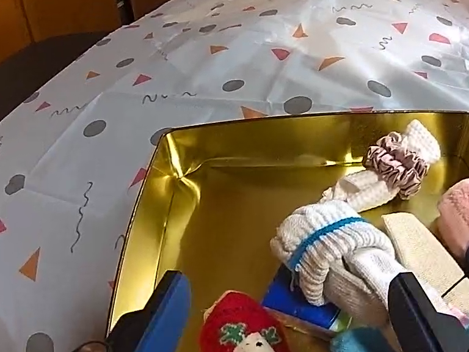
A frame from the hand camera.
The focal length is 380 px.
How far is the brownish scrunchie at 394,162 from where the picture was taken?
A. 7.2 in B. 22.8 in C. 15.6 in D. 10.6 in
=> D.
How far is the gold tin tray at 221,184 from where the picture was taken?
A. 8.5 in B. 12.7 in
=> B.
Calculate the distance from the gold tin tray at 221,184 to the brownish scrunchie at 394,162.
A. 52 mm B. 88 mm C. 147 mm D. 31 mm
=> C.
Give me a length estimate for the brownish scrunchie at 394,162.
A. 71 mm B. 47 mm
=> B.
